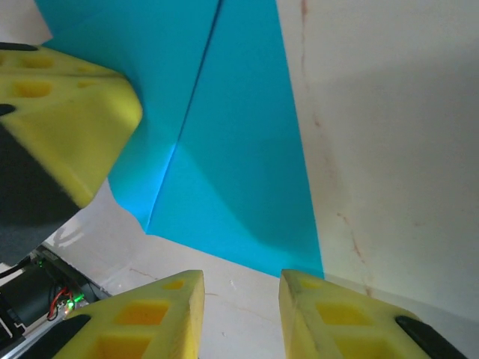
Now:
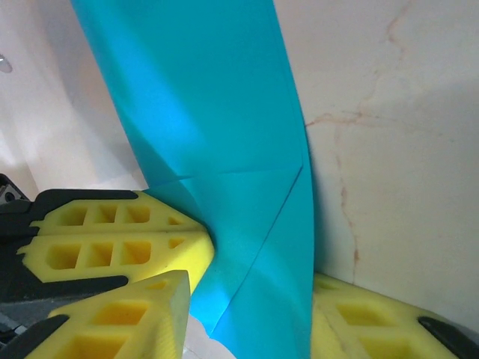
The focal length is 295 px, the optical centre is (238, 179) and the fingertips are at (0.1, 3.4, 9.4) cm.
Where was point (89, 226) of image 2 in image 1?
out of view
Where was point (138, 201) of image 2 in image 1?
[37, 53]
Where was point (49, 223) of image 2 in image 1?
out of view
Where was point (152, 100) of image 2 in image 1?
out of view
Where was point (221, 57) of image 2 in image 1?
out of view
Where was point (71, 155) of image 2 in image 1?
out of view
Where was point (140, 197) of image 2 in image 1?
[40, 50]
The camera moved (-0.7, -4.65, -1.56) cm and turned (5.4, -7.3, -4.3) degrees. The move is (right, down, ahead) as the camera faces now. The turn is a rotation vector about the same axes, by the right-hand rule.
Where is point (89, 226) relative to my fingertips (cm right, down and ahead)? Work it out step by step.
Same point in image 1: out of view, so can't triangulate
Estimated depth ≈ 11.1 cm
Right of the camera = (x - centre x) · depth / focal length = (89 - 238) · 11.1 / 295 = -5.6 cm
Down from the camera = (y - centre y) · depth / focal length = (226 - 179) · 11.1 / 295 = 1.8 cm
From the fingertips = (right, down, depth) - fingertips = (-5.6, 1.8, 11.1) - (0.1, 3.4, 9.4) = (-5.7, -1.6, 1.7) cm
Between the fingers? no
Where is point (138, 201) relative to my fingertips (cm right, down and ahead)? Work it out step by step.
Same point in image 1: (37, 53)
Lens distortion: small
Corrected for the turn = (37, 53) rotated by (-5.4, 7.3, 4.3) degrees = (101, 80)
Disparity in y = 80 - 201 = -121 px
Pixels from centre = 80 - 179 = -99 px
Depth = (focal length · move down - pixels from centre · move ahead) / disparity = (295 · (-4.65) - (-99) · (-1.56)) / (-121) = (-1371.75 - 154.44) / (-121) = -1526.19 / (-121) = 12.6 cm
Right of the camera = (x - centre x) · depth / focal length = (138 - 238) · 12.6 / 295 = -4.3 cm
Down from the camera = (y - centre y) · depth / focal length = (201 - 179) · 12.6 / 295 = 0.9 cm
From the fingertips = (right, down, depth) - fingertips = (-4.3, 0.9, 12.6) - (0.1, 3.4, 9.4) = (-4.4, -2.5, 3.2) cm
Between the fingers? no
